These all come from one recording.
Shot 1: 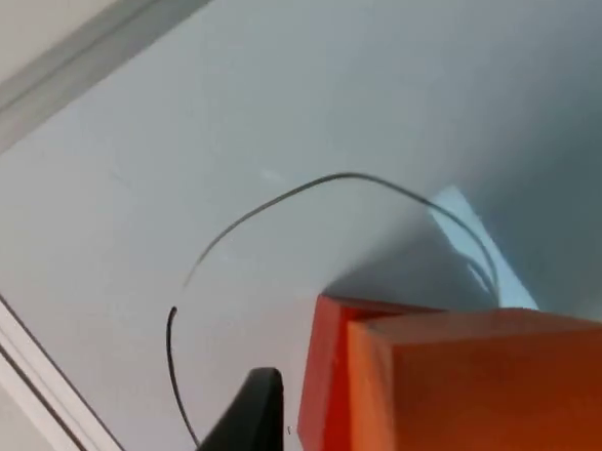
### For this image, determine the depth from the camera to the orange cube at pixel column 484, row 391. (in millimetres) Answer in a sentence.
The depth is 135 millimeters.

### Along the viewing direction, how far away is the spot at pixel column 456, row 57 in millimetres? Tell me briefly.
Approximately 238 millimeters.

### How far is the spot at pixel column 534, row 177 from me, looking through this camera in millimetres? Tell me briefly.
Roughly 242 millimeters.

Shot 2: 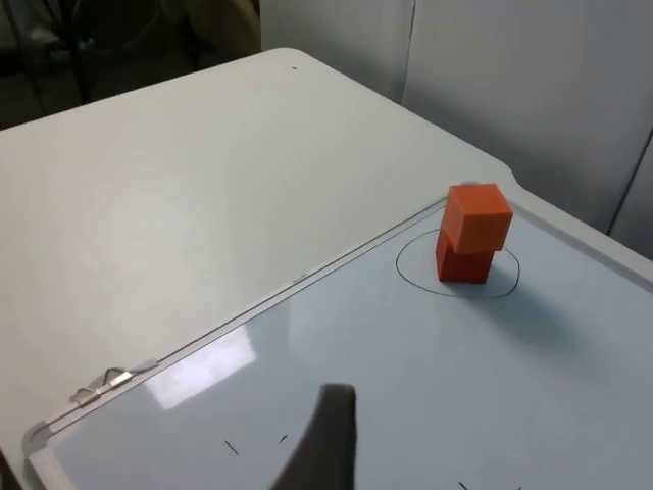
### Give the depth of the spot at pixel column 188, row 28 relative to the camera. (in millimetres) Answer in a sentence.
That's 2222 millimeters.

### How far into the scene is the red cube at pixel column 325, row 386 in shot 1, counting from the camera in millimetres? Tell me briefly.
189 millimeters.

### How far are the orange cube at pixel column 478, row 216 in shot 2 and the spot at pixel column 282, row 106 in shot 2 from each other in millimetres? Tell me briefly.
462 millimeters

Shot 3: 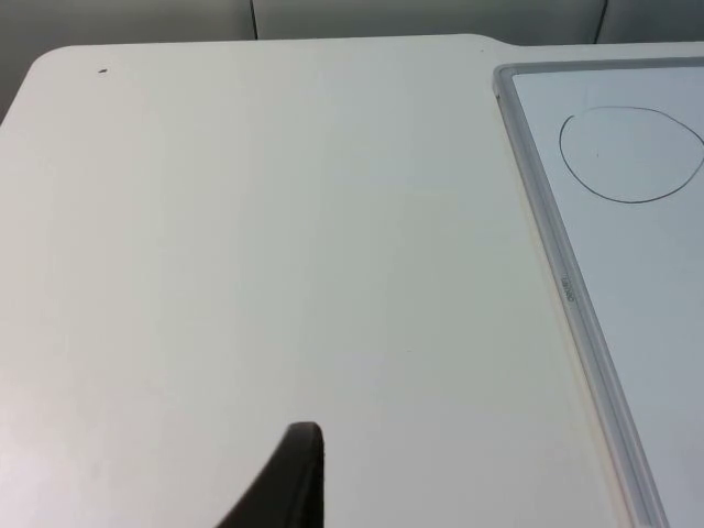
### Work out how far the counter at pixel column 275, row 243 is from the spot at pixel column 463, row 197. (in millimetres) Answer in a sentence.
I get 164 millimeters.

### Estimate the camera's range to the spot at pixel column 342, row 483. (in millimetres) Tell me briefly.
405 millimeters, roughly.

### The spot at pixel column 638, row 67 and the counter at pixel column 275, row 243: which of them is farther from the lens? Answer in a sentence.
The spot at pixel column 638, row 67 is further.

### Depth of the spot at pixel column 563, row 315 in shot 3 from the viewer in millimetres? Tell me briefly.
485 millimeters or so.

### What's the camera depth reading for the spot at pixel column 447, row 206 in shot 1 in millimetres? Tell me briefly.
238 millimeters from the camera.

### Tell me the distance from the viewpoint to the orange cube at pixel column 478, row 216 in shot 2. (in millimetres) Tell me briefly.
About 597 millimeters from the camera.

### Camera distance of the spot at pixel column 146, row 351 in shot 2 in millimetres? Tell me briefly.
Close to 586 millimeters.

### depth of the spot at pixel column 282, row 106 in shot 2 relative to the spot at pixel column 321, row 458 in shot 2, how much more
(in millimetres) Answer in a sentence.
The spot at pixel column 282, row 106 in shot 2 is 869 millimeters farther back.

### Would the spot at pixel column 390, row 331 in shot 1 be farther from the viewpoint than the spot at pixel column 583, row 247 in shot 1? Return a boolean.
false

